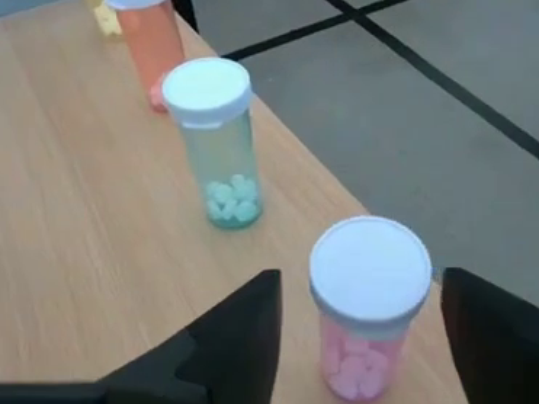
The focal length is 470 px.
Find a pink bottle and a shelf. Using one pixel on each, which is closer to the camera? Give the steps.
Pink bottle: pixel (366, 304), depth ≈ 9.5 cm
Shelf: pixel (9, 204), depth ≈ 19.5 cm
Compare the depths: 9.5 < 19.5
Closer: pink bottle
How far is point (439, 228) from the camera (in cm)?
141.2
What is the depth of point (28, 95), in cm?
23.9
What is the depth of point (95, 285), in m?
0.170
